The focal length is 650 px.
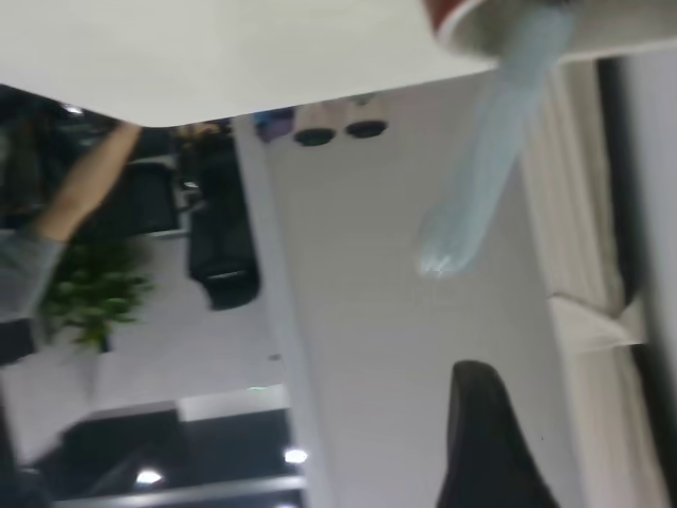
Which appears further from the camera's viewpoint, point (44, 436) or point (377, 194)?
point (44, 436)

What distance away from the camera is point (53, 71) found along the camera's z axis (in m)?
0.396

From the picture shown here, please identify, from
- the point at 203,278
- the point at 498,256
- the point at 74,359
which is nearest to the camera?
the point at 498,256

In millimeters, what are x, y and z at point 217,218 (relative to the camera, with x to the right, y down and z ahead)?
(-588, -199, 2968)

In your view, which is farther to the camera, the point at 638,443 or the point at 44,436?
the point at 44,436

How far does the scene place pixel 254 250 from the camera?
2.966 m

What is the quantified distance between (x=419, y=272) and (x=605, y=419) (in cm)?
46.0

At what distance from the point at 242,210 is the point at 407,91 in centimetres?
171.4

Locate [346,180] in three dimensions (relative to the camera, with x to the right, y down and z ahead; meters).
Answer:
(0.001, -0.175, 1.389)

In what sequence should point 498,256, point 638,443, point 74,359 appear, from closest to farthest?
point 638,443, point 498,256, point 74,359

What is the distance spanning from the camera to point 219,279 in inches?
121.87

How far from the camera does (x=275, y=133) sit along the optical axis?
1.379 meters

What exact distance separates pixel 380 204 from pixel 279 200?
21.9 centimetres

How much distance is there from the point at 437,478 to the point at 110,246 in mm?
3559

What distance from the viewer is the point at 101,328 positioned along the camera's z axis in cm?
438.6

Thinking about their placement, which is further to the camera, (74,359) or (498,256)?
(74,359)

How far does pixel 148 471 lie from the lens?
4.964 m

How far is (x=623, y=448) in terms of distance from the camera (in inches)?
44.73

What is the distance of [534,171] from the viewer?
1.091 m

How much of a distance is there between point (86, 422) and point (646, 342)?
470.3 centimetres

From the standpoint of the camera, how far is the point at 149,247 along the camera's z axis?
448.3 centimetres

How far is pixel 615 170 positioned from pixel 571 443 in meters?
0.643

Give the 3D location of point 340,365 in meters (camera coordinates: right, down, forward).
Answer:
(-0.013, 0.229, 1.426)
